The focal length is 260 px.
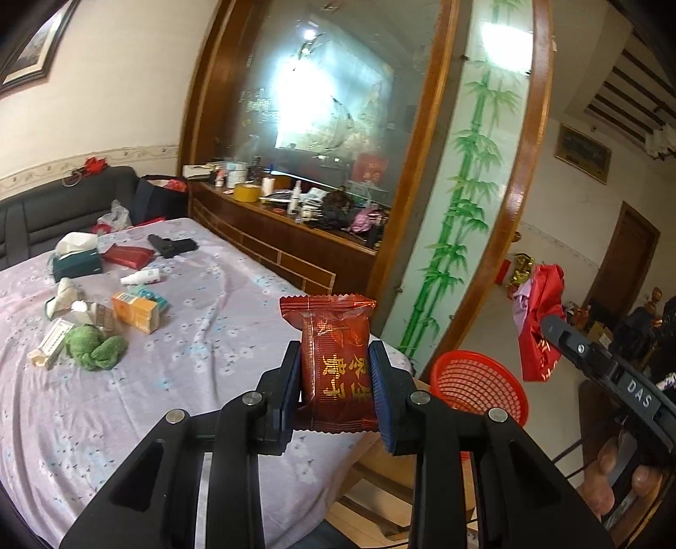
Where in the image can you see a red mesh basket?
(482, 387)

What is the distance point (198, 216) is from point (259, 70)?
0.810 meters

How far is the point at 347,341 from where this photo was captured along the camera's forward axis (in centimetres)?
11.0

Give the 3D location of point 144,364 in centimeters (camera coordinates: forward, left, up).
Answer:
(30.1, 29.3, -12.7)

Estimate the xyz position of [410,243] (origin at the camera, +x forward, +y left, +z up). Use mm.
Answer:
(713, -208, 106)

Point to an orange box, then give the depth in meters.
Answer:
(136,311), 0.344 meters

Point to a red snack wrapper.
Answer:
(336, 363)

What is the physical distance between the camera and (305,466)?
24.6cm

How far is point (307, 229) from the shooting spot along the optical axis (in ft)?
2.441

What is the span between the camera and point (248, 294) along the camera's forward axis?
0.534 m

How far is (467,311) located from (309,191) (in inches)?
26.15

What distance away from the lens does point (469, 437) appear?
0.204ft

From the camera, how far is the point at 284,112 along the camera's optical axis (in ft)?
2.930

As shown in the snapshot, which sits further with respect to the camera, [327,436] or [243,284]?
[243,284]

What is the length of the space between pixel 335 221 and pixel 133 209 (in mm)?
1222

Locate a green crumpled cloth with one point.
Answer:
(94, 347)

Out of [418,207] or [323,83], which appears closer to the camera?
[418,207]

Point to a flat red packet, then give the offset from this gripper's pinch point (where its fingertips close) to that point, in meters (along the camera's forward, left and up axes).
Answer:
(128, 256), offset (0.374, 0.533, 0.099)

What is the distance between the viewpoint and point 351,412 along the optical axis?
0.310ft

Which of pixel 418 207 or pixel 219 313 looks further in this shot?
pixel 418 207

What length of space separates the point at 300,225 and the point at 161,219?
97.1 centimetres

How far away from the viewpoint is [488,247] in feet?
1.647

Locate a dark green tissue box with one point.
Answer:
[77, 264]
